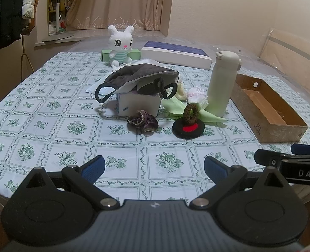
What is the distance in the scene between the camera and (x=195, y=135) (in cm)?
33.5

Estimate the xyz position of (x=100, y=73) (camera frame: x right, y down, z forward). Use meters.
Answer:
(-0.206, -0.196, 0.549)

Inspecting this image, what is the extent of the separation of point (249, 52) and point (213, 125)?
163.8cm

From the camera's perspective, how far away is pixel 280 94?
65.9 centimetres

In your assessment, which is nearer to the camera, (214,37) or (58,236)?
(58,236)

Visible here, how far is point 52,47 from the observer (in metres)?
1.235

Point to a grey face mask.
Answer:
[137, 78]

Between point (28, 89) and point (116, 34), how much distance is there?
400 mm

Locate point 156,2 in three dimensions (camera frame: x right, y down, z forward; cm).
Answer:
(1.3, -158.8, 157.2)

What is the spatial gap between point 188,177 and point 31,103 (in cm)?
47.2

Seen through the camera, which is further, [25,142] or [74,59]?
[74,59]

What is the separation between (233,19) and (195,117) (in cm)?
156.3

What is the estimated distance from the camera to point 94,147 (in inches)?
11.38

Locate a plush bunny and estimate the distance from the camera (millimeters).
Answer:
(120, 43), 560 millimeters

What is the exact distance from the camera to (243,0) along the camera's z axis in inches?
41.47

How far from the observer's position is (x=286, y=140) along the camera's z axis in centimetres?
34.3

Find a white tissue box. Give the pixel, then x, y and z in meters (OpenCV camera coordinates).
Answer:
[137, 106], at (-0.039, -0.044, 0.354)

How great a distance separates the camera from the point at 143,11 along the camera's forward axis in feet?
5.581

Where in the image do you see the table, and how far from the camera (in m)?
(53, 137), 0.286 m

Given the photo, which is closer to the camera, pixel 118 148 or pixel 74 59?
pixel 118 148

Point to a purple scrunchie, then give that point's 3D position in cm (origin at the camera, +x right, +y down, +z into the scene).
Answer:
[142,123], at (-2.5, -0.6, 31.8)

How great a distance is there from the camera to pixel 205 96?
410 mm
